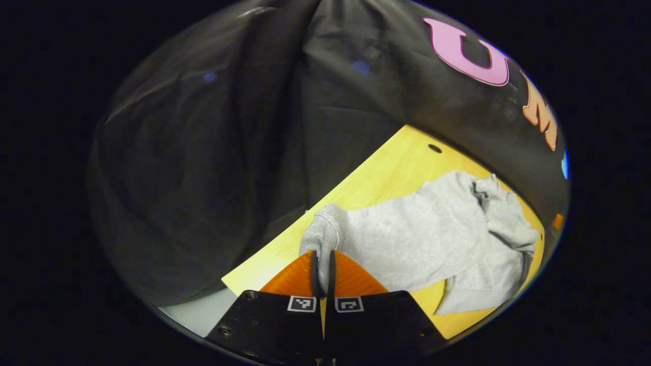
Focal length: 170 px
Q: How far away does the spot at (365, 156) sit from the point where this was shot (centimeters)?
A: 65.5 centimeters.
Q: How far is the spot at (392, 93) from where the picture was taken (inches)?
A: 17.6 inches.
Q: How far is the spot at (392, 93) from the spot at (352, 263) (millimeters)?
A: 585 millimeters.
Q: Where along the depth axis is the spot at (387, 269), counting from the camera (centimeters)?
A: 15.6 centimeters.
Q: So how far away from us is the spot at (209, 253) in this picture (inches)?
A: 17.5 inches.
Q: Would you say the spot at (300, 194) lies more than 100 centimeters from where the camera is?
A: No.
